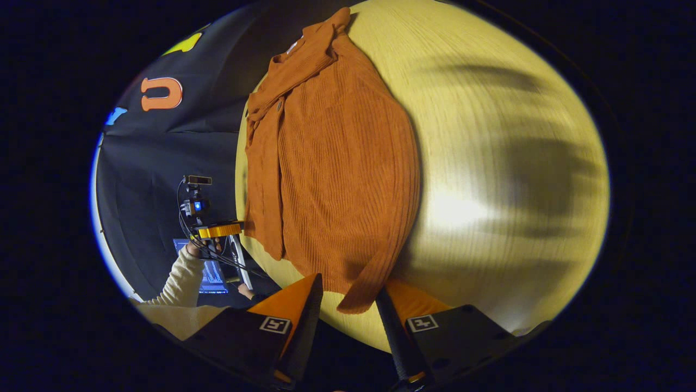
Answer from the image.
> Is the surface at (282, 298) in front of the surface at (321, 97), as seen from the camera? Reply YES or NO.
YES
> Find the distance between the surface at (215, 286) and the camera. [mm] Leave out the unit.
782
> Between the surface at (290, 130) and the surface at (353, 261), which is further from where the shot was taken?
surface at (290, 130)
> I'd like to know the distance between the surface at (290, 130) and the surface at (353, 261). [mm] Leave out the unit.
213
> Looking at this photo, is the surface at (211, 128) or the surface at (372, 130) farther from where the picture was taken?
surface at (211, 128)
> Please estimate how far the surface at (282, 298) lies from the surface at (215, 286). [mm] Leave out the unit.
1248
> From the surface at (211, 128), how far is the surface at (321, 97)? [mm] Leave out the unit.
942
